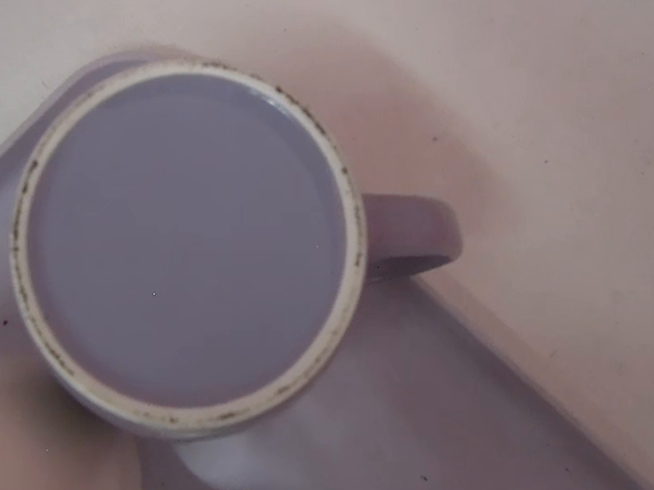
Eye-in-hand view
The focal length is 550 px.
i need the depth for point (82,116)
Round it.
11 cm, roughly.
need distance point (602,264) to point (534,74)
Round it.
roughly 7 cm
Point (500,397) — depth? Round it.
Roughly 21 cm from the viewpoint.
Depth estimate for point (534,74), please. Round it.
The camera is 25 cm from point (534,74).
Give me the range from the camera to point (465,471). Round it.
Looks like 20 cm.
Estimate depth: point (602,264). Round it.
Maybe 23 cm.
